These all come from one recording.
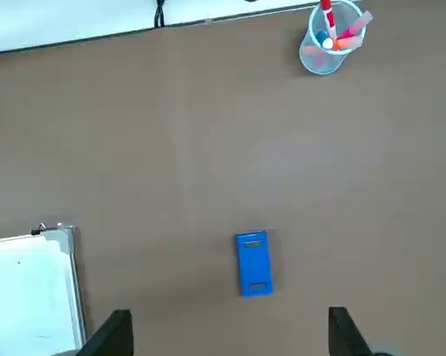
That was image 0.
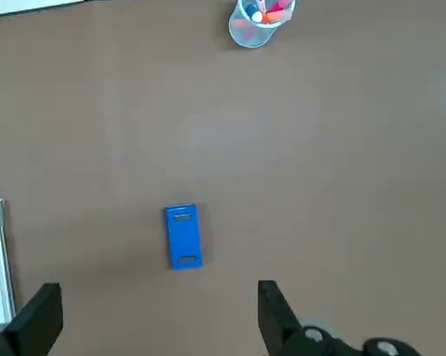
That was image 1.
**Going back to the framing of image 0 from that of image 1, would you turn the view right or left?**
left

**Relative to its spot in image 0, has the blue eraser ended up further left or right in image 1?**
left

